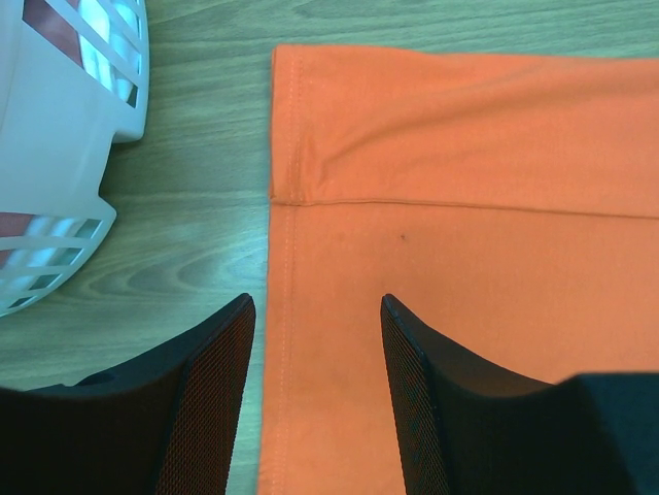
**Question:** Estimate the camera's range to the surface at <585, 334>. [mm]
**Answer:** About 259 mm

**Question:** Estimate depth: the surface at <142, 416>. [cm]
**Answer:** About 6.3 cm

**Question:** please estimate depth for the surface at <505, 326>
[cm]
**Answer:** About 26.2 cm

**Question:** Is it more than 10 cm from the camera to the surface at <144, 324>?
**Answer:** Yes

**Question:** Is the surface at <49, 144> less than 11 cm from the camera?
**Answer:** No

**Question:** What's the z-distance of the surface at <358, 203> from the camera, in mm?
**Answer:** About 265 mm

